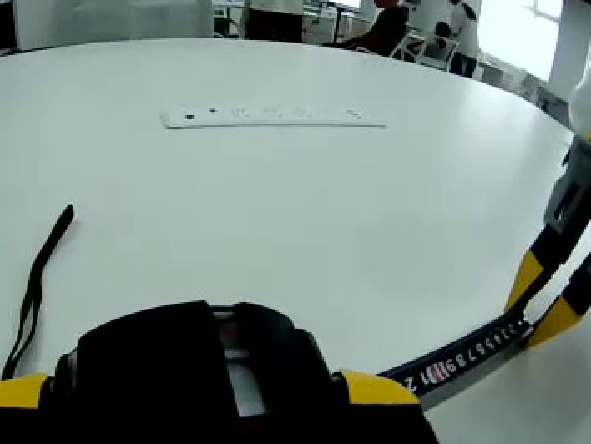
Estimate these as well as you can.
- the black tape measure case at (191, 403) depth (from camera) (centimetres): 6.4
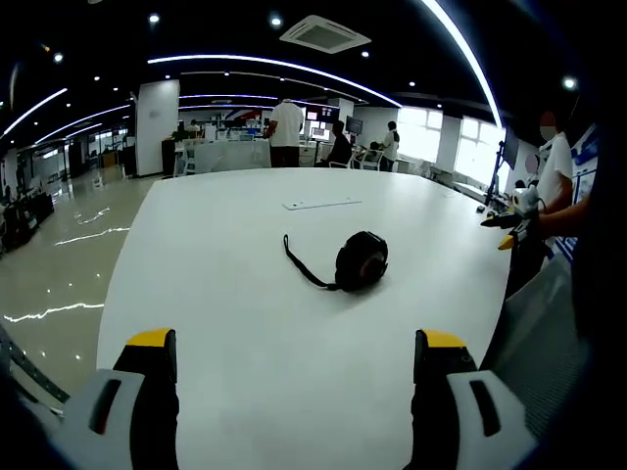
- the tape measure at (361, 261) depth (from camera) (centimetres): 28.7
